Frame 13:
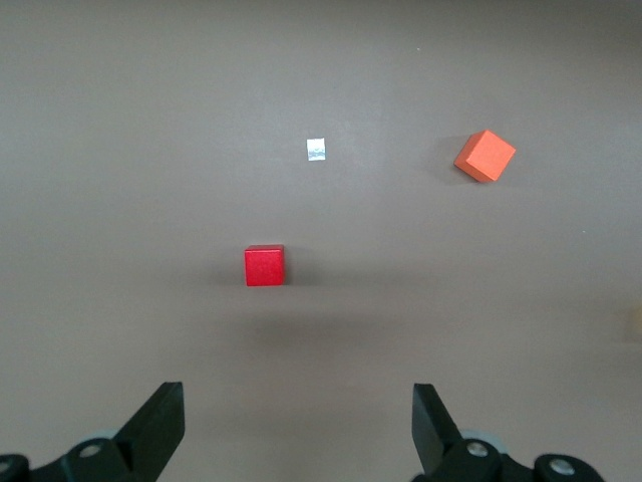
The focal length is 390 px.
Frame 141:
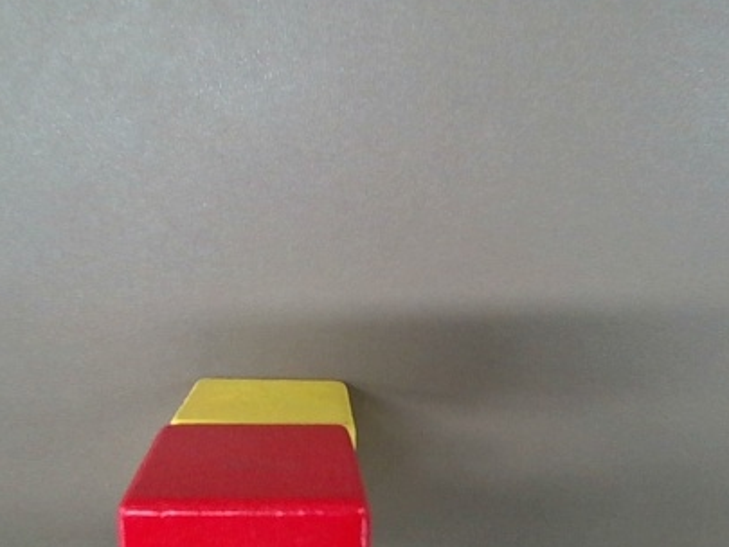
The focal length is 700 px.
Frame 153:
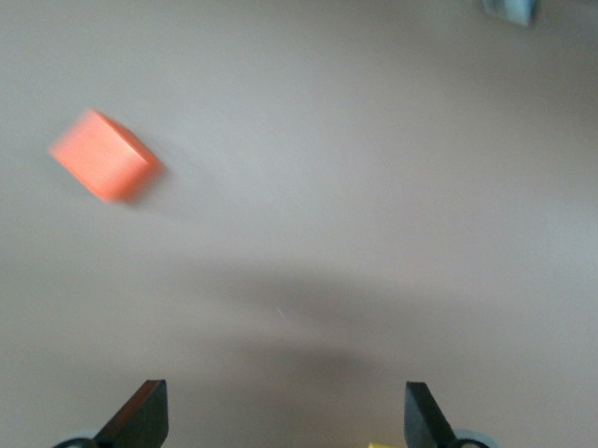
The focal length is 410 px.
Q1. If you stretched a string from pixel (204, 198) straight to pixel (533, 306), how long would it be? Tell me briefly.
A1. The distance is about 0.341 m.

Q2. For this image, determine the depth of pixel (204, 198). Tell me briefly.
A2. Estimated at 0.378 m.

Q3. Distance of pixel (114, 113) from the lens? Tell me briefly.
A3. Somewhere near 0.372 m.

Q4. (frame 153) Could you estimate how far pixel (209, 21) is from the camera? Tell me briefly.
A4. About 0.372 m.

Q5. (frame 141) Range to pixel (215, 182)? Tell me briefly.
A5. I'd estimate 0.221 m.

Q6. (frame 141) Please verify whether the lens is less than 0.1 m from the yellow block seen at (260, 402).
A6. No.

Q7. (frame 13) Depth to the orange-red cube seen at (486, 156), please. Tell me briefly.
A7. 0.504 m from the camera.

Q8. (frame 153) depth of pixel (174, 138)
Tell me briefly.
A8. Pixel (174, 138) sits about 0.375 m away.

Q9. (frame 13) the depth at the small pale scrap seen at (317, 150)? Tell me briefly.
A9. That's 0.545 m.

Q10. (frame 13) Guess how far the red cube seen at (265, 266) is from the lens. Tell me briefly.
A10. It's 0.517 m away.

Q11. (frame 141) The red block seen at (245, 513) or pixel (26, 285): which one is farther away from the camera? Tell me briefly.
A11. Pixel (26, 285) sits farther back.

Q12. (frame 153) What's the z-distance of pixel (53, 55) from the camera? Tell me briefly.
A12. Estimated at 0.369 m.

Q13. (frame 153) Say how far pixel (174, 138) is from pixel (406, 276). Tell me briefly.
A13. Estimated: 0.254 m.

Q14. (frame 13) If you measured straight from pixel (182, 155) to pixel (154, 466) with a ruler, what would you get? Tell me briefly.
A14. Just about 0.483 m.

